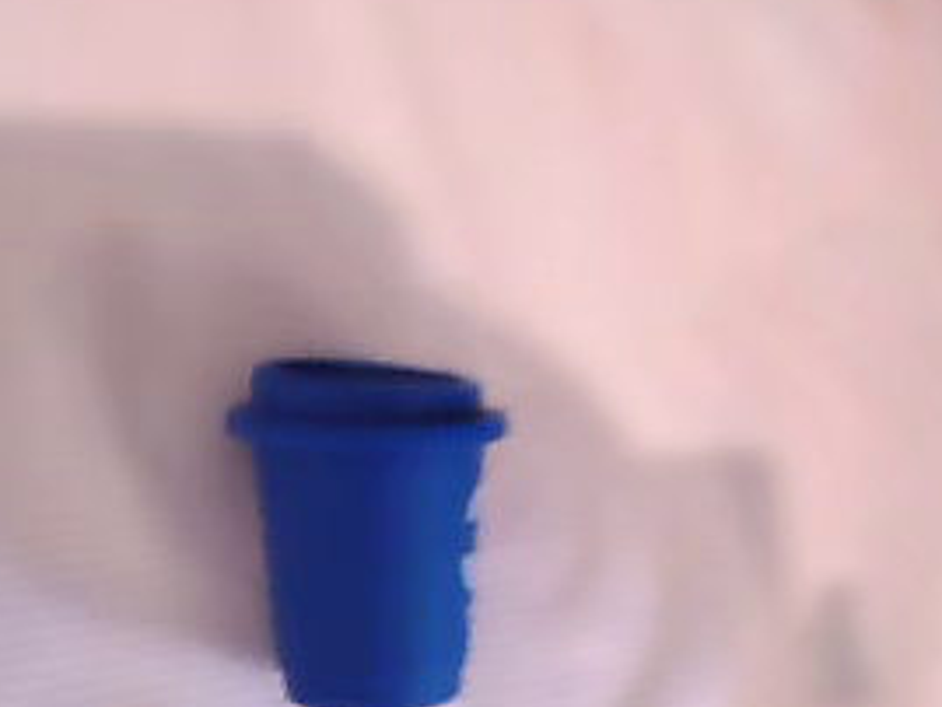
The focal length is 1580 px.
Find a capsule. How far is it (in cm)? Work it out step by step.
Position in the image: (369, 533)
Endpoints: (260, 521), (474, 557)
Size in the image = sqrt((474 - 260)**2 + (557 - 521)**2) = 217 px
Actual size ~ 2.9 cm
Distance = focal length * actual size / size in the image = 1580 * 2.9 / 217 = 21.1 cm
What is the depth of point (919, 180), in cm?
29.5
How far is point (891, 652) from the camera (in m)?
0.273
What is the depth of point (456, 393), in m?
0.210
